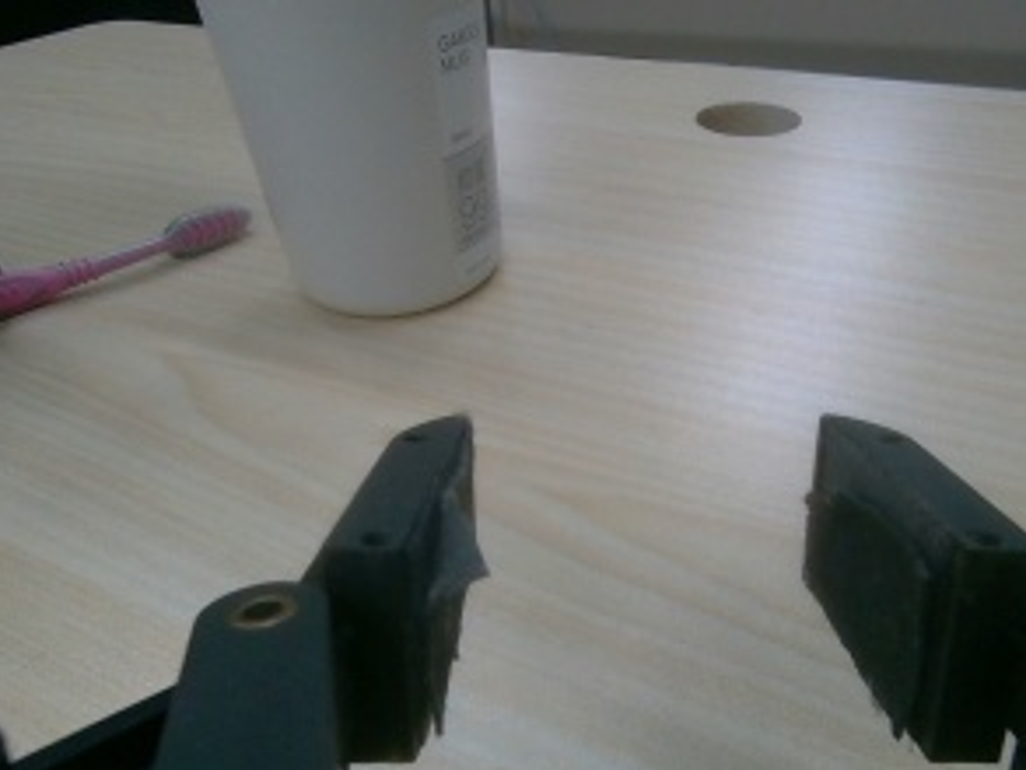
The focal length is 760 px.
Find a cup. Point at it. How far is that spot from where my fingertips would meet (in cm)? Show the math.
Where the fingertips would meet: pixel (633, 464), depth ≈ 11.2 cm
Cup: pixel (355, 75), depth ≈ 18.7 cm
Forward = object depth − fingertip depth = 18.7 − 11.2 = 7.5 cm
Right of the fingertips ≈ -6.2 cm
Down from the fingertips ≈ -9.2 cm
Straight-line distance = √(forward² + right² + down²) = √(7.5² + (-6.2)² + (-9.2)²) = 13.4 cm
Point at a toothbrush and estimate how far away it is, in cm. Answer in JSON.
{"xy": [19, 288], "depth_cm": 24.2}
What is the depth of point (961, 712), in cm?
7.3
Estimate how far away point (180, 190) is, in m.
0.321
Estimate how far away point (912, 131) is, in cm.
33.7
